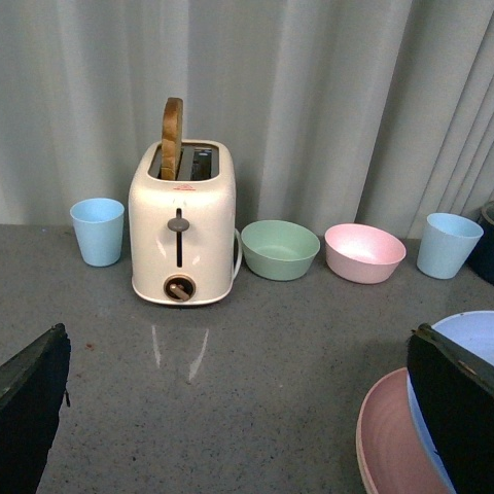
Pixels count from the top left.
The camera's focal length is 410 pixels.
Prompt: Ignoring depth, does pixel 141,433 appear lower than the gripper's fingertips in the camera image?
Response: yes

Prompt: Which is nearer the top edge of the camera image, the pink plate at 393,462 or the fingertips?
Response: the fingertips

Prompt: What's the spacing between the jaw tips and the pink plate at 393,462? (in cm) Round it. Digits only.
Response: 35

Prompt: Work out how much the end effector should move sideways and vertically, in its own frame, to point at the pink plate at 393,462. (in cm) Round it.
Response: 16 to the right and 27 down

